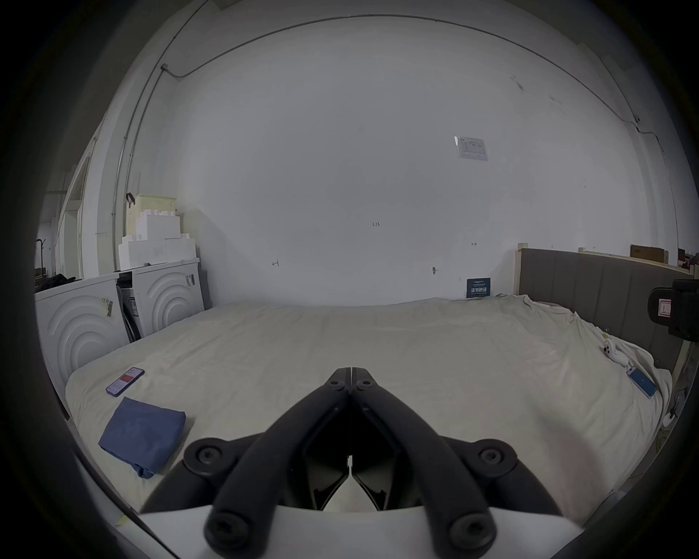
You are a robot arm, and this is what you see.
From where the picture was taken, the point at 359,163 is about 43 in away.
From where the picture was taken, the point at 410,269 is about 46 in away.
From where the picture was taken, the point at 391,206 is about 44 in away.
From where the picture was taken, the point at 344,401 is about 3 in away.
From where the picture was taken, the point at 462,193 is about 42 in away.
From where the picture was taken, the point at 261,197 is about 47 in away.
